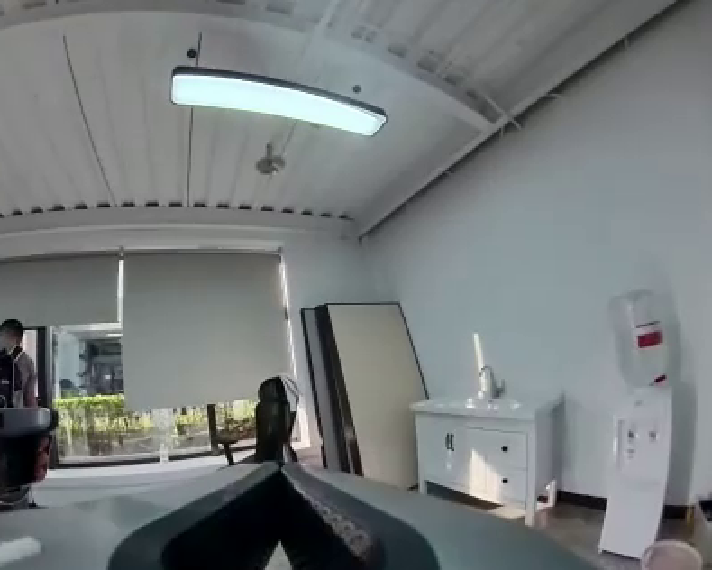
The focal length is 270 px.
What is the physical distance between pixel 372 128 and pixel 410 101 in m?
0.563

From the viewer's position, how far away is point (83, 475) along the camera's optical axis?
4.085 feet

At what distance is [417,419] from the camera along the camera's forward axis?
216.9cm

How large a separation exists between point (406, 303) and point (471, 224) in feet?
3.515

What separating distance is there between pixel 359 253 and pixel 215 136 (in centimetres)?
225.7

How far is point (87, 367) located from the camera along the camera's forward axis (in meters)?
1.758

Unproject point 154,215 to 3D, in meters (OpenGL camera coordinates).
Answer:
(-1.979, 0.784, -2.271)

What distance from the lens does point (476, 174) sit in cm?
240.5

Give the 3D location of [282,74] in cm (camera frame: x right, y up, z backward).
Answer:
(-38.8, 135.0, -151.2)

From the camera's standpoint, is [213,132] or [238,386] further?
[238,386]

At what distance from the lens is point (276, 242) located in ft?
10.058

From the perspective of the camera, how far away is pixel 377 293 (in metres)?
3.481

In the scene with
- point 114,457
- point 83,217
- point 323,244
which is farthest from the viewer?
point 323,244

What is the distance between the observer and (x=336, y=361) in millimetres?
2468

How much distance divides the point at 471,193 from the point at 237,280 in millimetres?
2488

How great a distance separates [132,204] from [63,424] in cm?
238.8

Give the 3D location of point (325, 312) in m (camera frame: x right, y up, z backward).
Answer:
(-0.297, -0.273, -2.683)

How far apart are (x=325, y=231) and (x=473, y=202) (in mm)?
1675

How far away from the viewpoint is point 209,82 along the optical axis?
1059 mm

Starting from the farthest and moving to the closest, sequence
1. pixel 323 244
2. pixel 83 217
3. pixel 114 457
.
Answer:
pixel 323 244 > pixel 83 217 > pixel 114 457

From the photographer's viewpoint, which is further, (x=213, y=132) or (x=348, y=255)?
(x=348, y=255)

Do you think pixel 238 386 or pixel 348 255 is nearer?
pixel 238 386

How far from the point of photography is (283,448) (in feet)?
5.810
